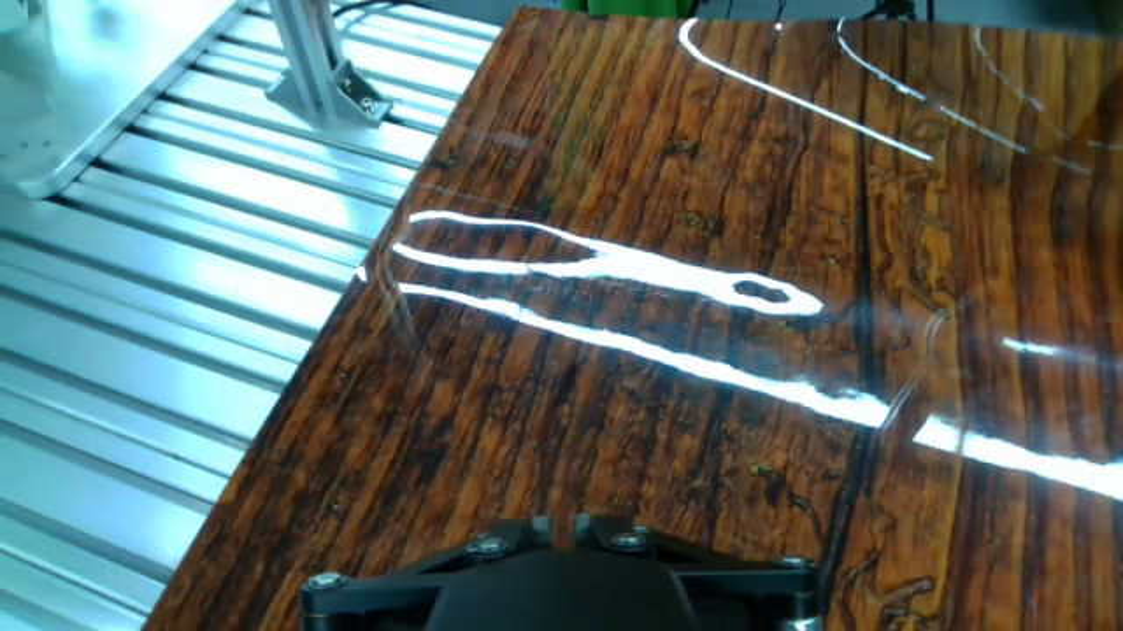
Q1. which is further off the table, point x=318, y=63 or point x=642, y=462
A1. point x=318, y=63

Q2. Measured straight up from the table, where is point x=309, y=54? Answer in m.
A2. 0.045

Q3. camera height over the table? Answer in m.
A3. 0.418

